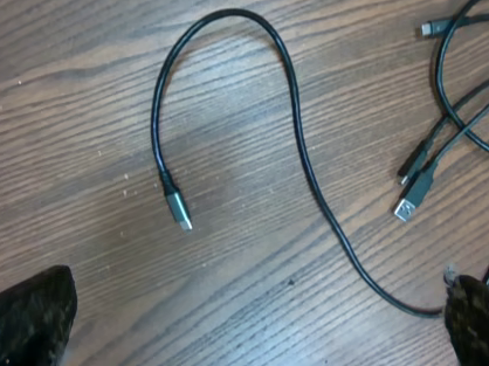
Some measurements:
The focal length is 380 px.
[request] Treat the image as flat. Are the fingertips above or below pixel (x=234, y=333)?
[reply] above
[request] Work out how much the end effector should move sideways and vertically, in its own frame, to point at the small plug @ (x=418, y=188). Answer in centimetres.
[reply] right by 11.2; down by 7.3
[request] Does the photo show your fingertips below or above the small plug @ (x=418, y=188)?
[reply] below
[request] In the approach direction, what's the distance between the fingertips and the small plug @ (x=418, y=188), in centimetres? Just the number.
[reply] 17.1
